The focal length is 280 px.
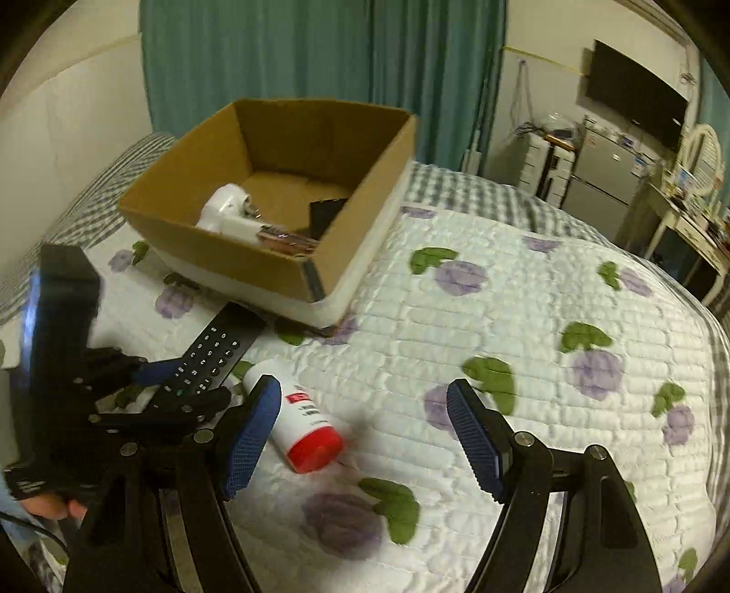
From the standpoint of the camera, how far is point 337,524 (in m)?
0.13

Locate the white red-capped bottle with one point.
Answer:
(296, 415)

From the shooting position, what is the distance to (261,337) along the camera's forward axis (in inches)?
8.80

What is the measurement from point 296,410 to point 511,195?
35.0cm

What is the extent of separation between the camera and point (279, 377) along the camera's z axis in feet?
0.58

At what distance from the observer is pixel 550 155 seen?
105.6 cm

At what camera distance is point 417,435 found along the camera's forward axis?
165 millimetres

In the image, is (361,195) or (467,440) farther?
(361,195)

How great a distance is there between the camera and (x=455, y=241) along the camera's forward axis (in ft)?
0.86

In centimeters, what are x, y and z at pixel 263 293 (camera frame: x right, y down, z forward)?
(-6.8, -0.8, 18.3)

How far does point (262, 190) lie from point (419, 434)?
31.3 centimetres

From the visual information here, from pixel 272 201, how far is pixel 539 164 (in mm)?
1447

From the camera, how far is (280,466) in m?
0.16

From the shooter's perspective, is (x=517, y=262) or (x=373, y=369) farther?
(x=517, y=262)

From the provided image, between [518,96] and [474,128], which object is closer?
[518,96]

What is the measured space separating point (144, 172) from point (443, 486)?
1.174 feet

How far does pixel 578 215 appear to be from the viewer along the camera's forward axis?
1.17m

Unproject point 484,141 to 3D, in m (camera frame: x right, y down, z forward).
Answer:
(0.828, -1.128, 1.567)
